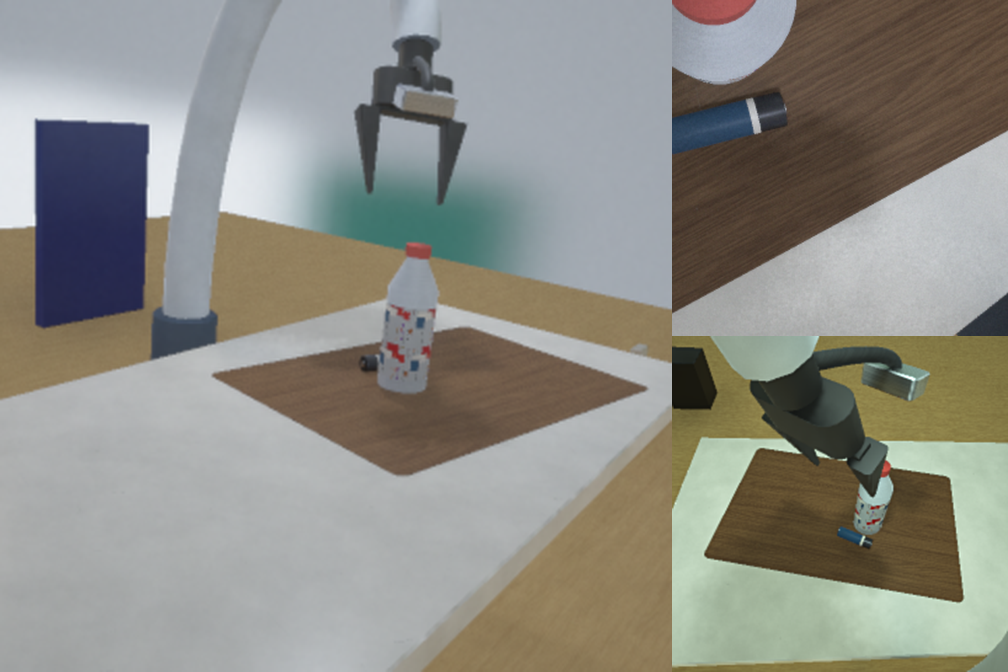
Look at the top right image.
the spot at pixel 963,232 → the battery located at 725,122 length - 172 mm
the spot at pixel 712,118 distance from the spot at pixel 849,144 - 89 mm
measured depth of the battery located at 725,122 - 290 mm
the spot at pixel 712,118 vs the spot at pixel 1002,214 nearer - The spot at pixel 712,118
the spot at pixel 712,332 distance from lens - 328 mm
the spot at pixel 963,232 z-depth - 355 mm
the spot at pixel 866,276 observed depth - 345 mm
